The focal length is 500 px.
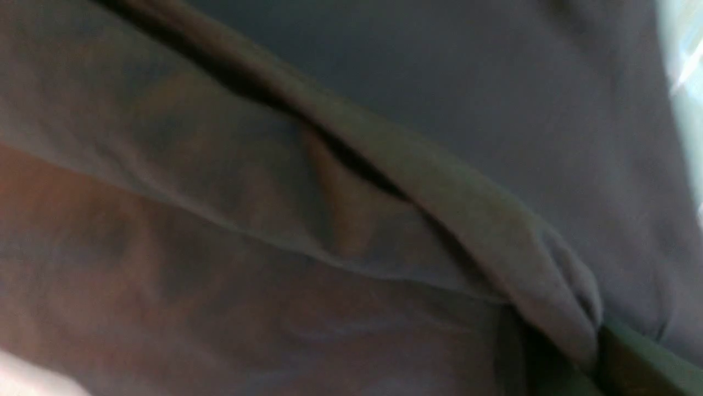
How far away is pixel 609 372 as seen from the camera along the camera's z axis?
3.89 inches

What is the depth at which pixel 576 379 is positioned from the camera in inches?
3.39

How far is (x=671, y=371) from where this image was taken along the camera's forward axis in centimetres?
8.8

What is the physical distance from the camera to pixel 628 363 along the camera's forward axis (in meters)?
0.094

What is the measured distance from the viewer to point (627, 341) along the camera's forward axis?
0.322ft
